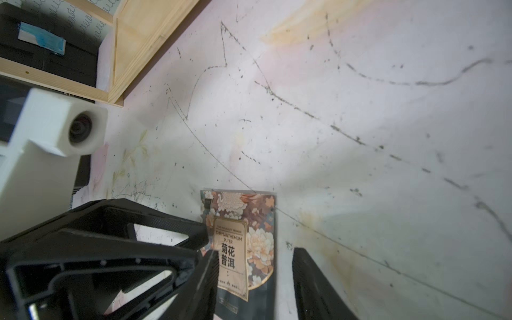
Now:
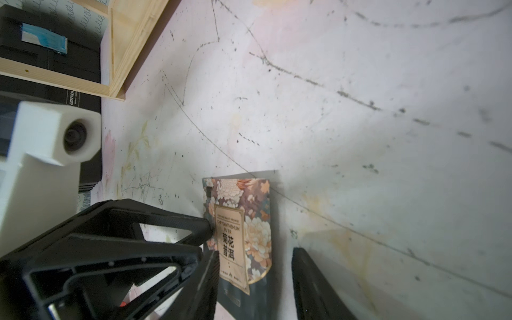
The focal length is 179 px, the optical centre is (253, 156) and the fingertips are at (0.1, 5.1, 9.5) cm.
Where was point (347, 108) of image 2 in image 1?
[338, 140]
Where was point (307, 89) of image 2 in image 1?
[305, 120]
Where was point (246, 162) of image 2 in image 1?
[247, 178]
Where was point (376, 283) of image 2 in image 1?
[359, 289]
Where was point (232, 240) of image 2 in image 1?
[233, 249]
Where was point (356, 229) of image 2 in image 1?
[343, 243]
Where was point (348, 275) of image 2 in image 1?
[336, 283]
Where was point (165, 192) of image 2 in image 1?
[162, 201]
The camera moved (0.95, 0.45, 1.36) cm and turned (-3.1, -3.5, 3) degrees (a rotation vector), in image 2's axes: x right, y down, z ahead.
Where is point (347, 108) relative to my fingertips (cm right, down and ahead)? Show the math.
Same point in image 1: (338, 140)
Lens distortion: small, but non-square pixels can throw off triangulation
Estimated depth ≈ 8.5 cm
Right of the camera ≈ 4.5 cm
Down from the camera ≈ -2.1 cm
Offset = (right, down, depth) - fingertips = (4.5, -2.1, 8.5) - (0.1, 5.1, 9.5) = (4.4, -7.2, -1.0) cm
Would closing now pinch that exact spot? no
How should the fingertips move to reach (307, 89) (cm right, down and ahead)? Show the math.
Same point in image 1: (305, 120)
Lens distortion: small, but non-square pixels can throw off triangulation
Estimated depth ≈ 9.9 cm
Right of the camera ≈ 3.0 cm
Down from the camera ≈ -3.4 cm
Offset = (right, down, depth) - fingertips = (3.0, -3.4, 9.9) - (0.1, 5.1, 9.5) = (2.9, -8.5, 0.4) cm
Would closing now pinch that exact spot? no
